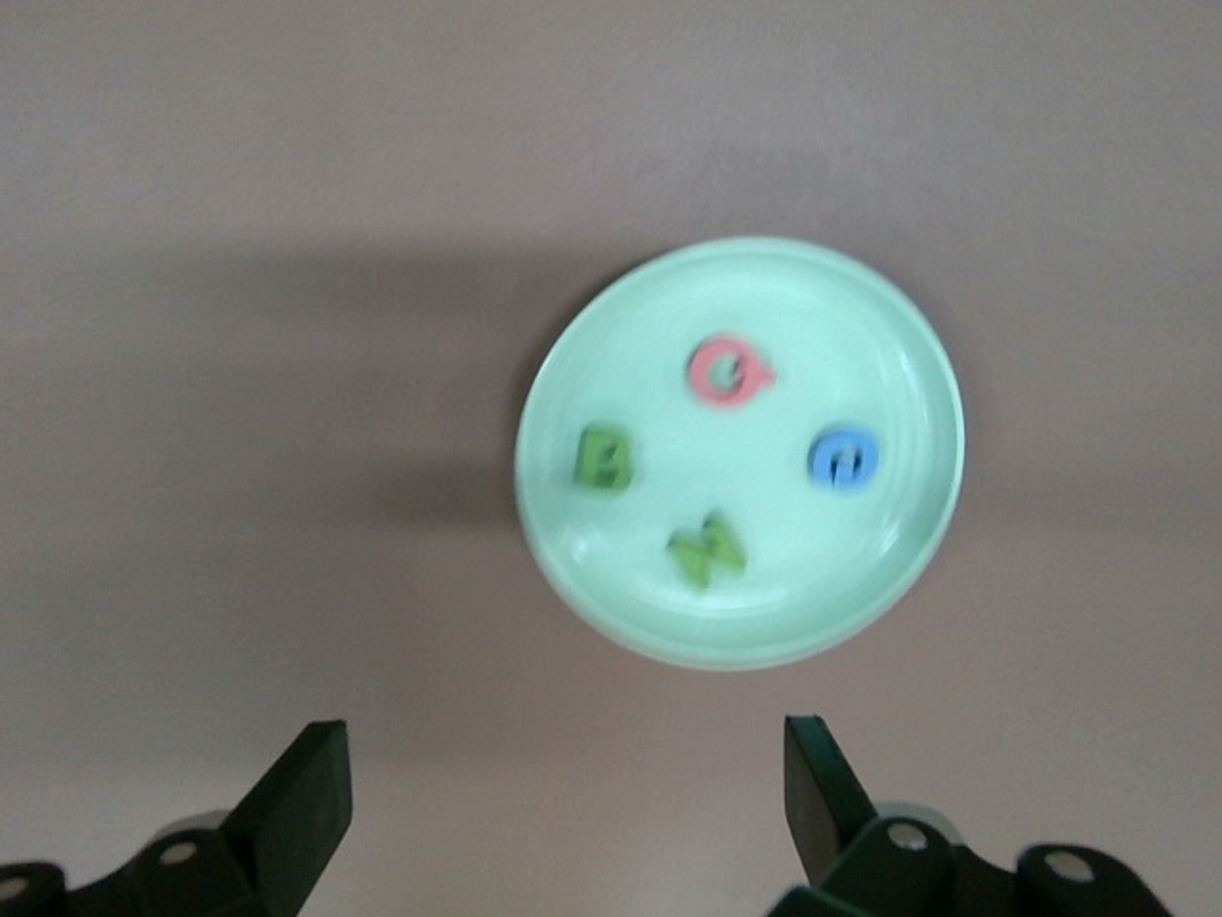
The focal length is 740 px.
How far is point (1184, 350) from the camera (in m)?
0.34
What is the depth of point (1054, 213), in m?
0.32
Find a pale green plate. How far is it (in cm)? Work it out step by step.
Position in the image: (732, 516)
Opposite edges: (516, 453), (963, 453)
Apparent span = 963 - 516 = 447 px
Real span ≈ 19.7 cm
Depth = focal length * real span / apparent span = 740 * 19.7 / 447 = 32.6 cm
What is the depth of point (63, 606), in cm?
37.7
